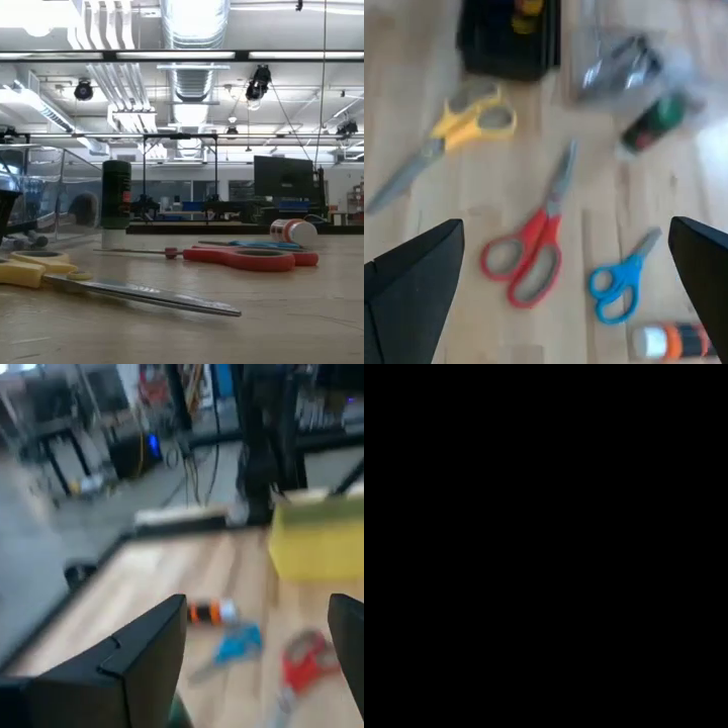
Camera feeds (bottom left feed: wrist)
The red pot at (211,612) — depth in m? Round it.

0.5

Work out how far the spot at pixel (111,572) is from the camera's viewpoint. I need it in m. Round it.

0.8

What is the distance between the red pot at (211,612) and the spot at pixel (5,606), measured point to point in m? Round it.

2.7

Which is nearer to the camera, would you say: the spot at pixel (96,387) or the spot at pixel (346,441)?

spot at pixel (346,441)

